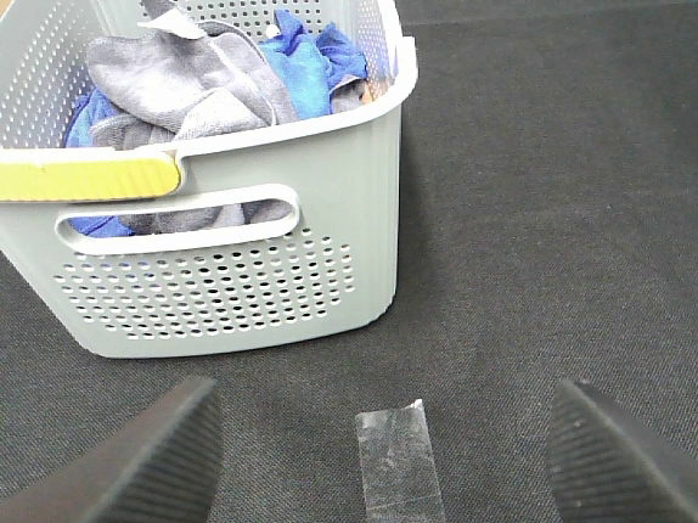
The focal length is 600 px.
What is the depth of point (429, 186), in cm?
53.4
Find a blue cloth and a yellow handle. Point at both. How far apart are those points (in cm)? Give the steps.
Blue cloth: pixel (311, 63), depth ~ 56.5 cm
Yellow handle: pixel (71, 175), depth ~ 27.2 cm
Offset in the image plane ~ 16.5 cm
Depth offset = 56.5 - 27.2 = 29.3 cm
Total distance = sqrt(offset in the image plane**2 + depth offset**2) = sqrt(16.5**2 + 29.3**2) = 33.6 cm
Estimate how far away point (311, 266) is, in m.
0.364
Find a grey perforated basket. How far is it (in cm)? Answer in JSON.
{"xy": [309, 274], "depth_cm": 36.7}
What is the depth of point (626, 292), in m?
0.451
